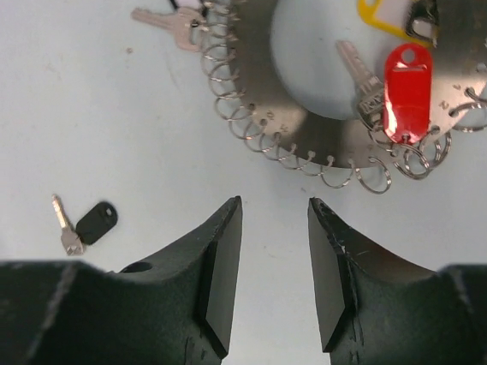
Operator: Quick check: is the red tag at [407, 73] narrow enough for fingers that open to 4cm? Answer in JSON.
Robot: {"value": true}
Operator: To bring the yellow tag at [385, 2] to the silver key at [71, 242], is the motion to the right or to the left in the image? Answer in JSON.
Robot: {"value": "left"}
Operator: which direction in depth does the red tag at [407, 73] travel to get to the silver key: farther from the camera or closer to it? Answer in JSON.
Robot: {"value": "farther"}
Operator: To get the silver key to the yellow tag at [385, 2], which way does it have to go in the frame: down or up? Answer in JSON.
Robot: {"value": "up"}
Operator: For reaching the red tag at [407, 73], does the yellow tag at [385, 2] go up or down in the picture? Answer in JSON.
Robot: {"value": "down"}
